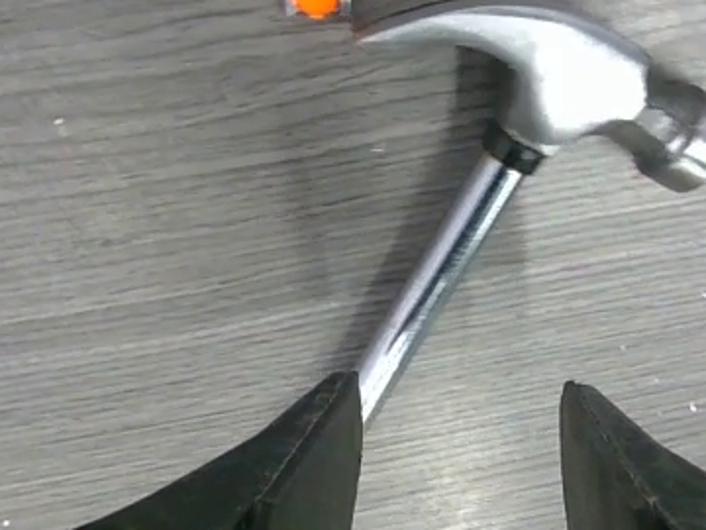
Prompt: Side offset from my fingertips to the hammer at column 583, row 83?
Options: right: 0.9 in | left: 0.9 in
Response: right: 0.9 in

Prompt: if the hand moves 2.2 in straight ahead, does it still fall short of the hammer at column 583, row 83
Options: Yes | No
Response: No

